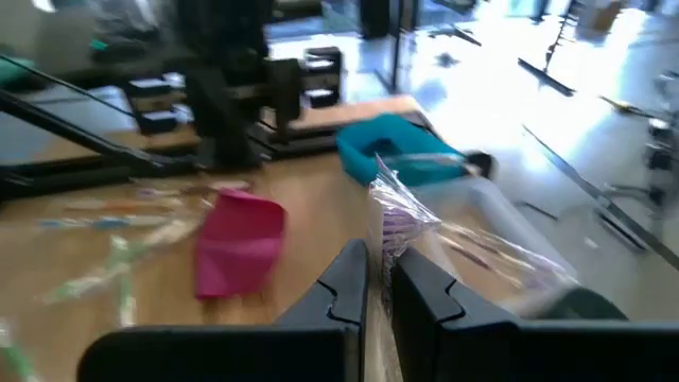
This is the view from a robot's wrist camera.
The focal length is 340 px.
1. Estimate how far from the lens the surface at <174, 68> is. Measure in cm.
84.1 cm.
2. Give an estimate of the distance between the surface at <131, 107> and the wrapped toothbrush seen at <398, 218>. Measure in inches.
9.9 in.
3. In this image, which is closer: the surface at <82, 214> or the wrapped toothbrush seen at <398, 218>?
The wrapped toothbrush seen at <398, 218>.
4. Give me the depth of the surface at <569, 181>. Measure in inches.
75.2 in.
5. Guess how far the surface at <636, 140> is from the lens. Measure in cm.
219.5 cm.
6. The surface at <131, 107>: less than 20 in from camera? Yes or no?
Yes.
